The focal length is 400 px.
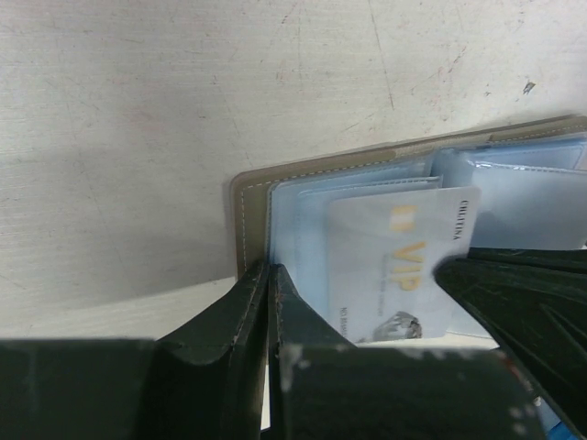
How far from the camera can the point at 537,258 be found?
0.479ft

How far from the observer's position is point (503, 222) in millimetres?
156

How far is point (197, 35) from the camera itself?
0.307 feet

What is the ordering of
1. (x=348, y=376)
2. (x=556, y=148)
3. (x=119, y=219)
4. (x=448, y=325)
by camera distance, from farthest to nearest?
(x=448, y=325), (x=556, y=148), (x=119, y=219), (x=348, y=376)

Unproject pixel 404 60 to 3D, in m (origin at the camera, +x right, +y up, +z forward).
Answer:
(0.034, 0.048, 0.122)

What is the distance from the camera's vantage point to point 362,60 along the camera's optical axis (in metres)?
0.12

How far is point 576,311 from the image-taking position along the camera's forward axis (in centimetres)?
13.5

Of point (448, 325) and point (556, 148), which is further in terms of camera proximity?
point (448, 325)

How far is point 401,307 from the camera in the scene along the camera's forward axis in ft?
0.56

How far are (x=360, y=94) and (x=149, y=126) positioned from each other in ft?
0.21

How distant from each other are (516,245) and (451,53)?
84mm

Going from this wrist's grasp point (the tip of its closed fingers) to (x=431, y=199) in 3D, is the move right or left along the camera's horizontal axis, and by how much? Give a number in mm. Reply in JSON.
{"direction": "right", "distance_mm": 58}

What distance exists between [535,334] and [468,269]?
0.03 metres

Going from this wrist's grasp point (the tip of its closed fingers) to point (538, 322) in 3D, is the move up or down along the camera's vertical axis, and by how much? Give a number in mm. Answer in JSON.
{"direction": "down", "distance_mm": 18}

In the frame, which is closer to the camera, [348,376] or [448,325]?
[348,376]

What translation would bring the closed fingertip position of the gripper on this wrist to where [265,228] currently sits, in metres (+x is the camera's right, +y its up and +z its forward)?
(0.000, 0.016, -0.010)

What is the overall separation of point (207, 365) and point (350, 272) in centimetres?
11.3

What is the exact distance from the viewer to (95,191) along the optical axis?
0.11 metres

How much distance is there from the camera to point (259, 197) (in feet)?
0.43

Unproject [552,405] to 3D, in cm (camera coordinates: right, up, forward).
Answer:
(9.6, -6.9, 14.7)

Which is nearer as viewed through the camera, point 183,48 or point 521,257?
point 183,48

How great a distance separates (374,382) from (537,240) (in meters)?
0.16

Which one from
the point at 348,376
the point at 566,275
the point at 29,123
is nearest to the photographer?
the point at 348,376

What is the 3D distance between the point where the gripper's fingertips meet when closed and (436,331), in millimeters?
88

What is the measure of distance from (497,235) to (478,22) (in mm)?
80

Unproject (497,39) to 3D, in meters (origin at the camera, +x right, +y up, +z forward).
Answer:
(0.067, 0.059, 0.132)

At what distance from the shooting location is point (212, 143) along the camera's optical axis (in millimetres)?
113
